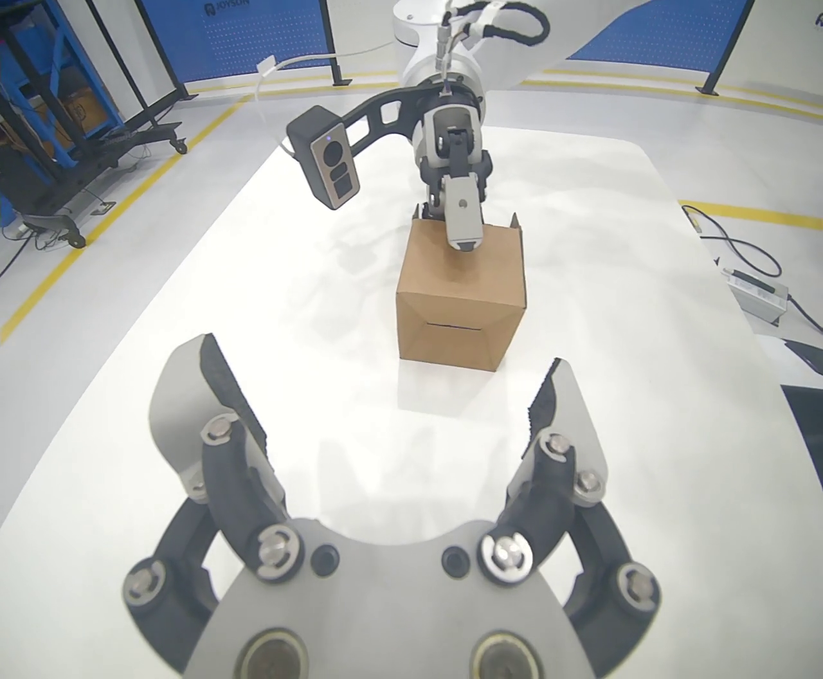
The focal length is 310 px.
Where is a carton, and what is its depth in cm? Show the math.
Position in the image: (459, 301)
Edge pixels: (396, 297), (525, 293)
Apparent size = √((525 - 396)² + (297 - 293)²) = 129 px
Physical size ≈ 8.2 cm
Depth = focal length × physical size / apparent size = 310 × 8.2 / 129 = 19.7 cm
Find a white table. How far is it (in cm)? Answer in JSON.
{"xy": [258, 310], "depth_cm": 29.9}
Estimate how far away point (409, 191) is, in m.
0.407
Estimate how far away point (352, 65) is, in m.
2.420
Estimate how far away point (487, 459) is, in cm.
21.2
